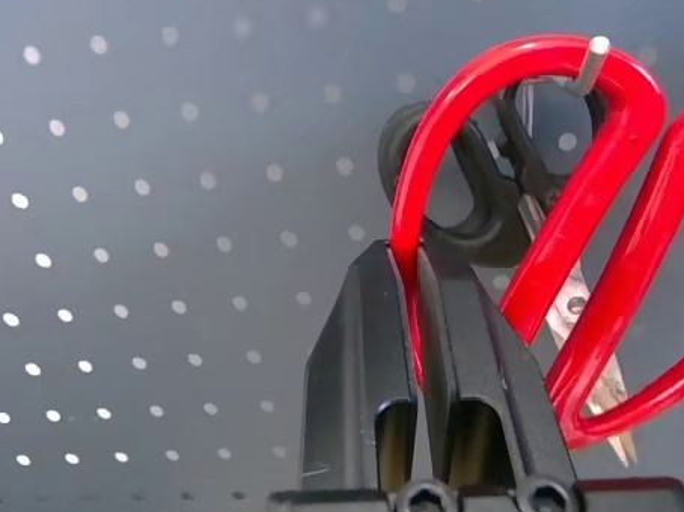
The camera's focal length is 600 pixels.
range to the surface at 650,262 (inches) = 5
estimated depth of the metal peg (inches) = 5
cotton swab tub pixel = not in this picture
